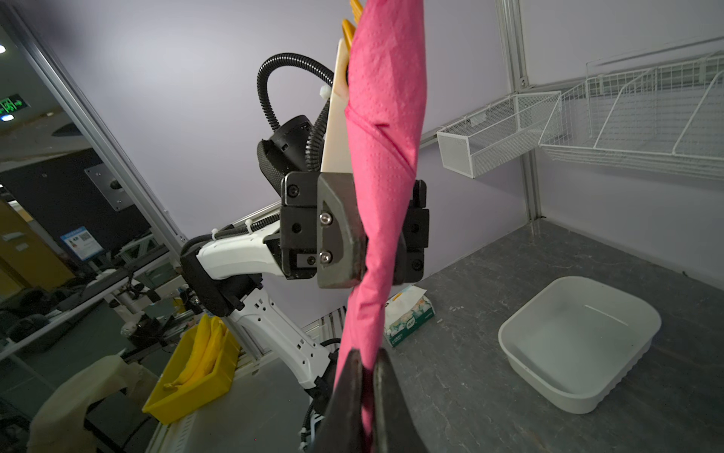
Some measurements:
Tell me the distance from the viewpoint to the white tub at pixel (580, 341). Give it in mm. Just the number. 492
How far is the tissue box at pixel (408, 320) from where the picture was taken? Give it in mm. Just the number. 645
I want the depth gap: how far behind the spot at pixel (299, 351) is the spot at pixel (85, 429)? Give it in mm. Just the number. 789
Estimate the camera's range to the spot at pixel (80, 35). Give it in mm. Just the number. 515
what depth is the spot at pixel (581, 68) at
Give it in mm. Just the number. 588
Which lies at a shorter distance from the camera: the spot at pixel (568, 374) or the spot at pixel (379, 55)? spot at pixel (379, 55)
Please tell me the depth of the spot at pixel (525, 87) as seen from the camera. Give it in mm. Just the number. 736
